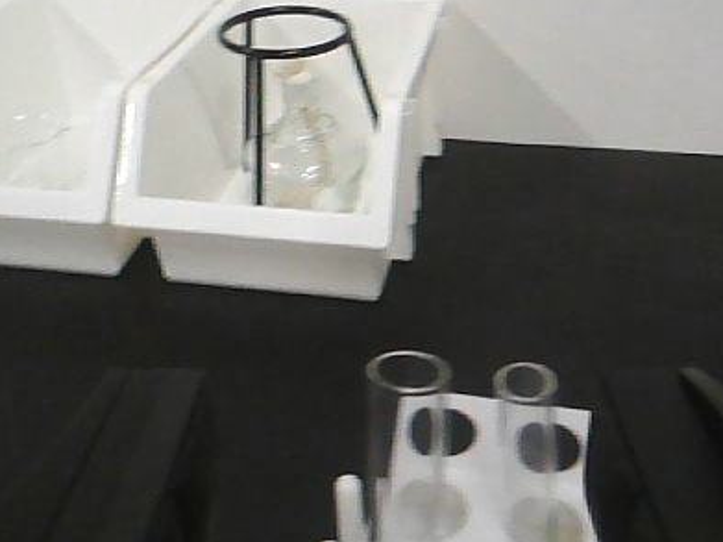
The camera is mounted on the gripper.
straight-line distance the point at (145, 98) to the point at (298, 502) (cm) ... 23.9
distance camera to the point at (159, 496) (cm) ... 8.8
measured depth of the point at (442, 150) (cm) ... 67.3
